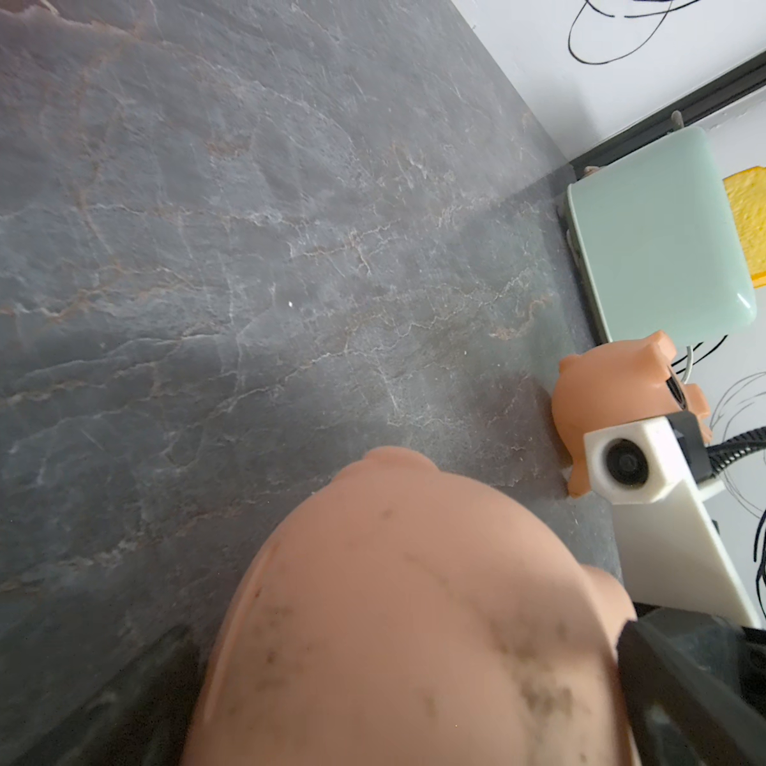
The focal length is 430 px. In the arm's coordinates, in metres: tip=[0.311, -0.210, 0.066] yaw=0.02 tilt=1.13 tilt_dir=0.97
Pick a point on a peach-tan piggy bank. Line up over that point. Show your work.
Peach-tan piggy bank: pixel (419, 636)
Spot straight below the gripper: (405, 630)
Gap right in the image ≈ -0.016 m, after correcting for the viewing angle (in raw pixels, the point is right of the landing spot)
Gap up in the image ≈ 0.002 m
Image right, in the arm's axes = (cos(yaw), sin(yaw)) = (cos(0.02), sin(0.02)) = (1.000, 0.020)
Image up, in the arm's axes = (-sin(yaw), cos(yaw)) = (-0.020, 1.000)
Move = gap right × image right + gap up × image up = -0.016 × (1.000, 0.020) + 0.002 × (-0.020, 1.000) = (-0.016, 0.002) m
Target = tip + move = (0.311, -0.210) + (-0.016, 0.002) = (0.295, -0.208) m
Length of the move = √((-0.016)² + 0.002²) = 0.016 m
Lined up to begin with (within 0.02 m)? 0.016 < 0.02, so yes
